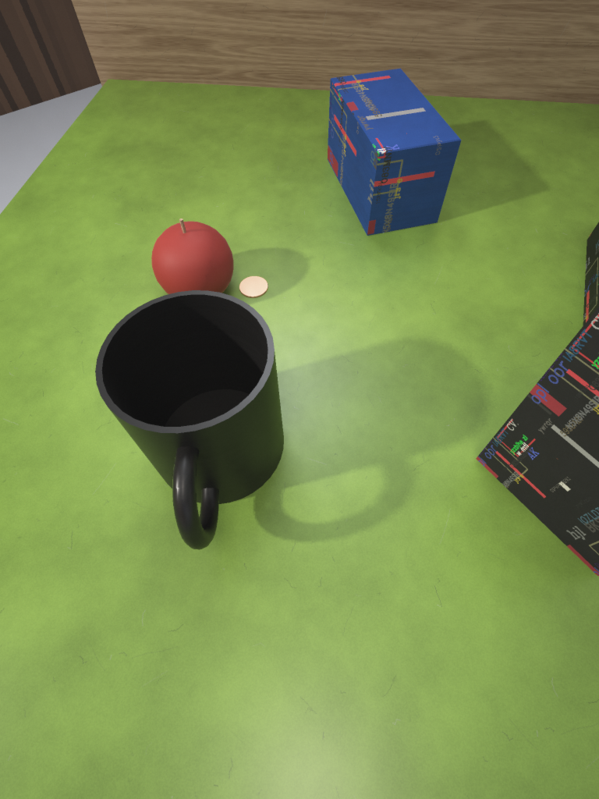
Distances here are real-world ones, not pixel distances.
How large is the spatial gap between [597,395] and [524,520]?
0.344 ft

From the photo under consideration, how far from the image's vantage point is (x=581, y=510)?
8.66 inches

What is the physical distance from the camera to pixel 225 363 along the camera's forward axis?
0.898 ft

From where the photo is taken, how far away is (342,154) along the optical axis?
1.323ft

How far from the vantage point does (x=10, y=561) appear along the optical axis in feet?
0.808

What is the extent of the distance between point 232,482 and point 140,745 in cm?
12.6

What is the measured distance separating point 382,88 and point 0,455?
16.33 inches

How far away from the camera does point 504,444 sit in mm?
243

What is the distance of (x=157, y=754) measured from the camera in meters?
0.200

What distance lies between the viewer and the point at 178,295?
223 mm

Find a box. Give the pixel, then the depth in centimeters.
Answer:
[389,150], 32.5 centimeters

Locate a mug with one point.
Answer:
[192,384]

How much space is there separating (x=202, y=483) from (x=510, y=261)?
12.29 inches

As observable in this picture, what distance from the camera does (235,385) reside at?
29.4 centimetres

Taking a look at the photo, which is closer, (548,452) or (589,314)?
(548,452)

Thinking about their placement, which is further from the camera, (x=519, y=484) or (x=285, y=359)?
(x=285, y=359)

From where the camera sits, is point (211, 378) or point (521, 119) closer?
point (211, 378)

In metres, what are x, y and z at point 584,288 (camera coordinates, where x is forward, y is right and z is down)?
(0.349, 0.229, -0.089)

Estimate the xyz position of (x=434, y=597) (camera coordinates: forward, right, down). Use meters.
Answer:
(0.233, 0.072, 0.106)
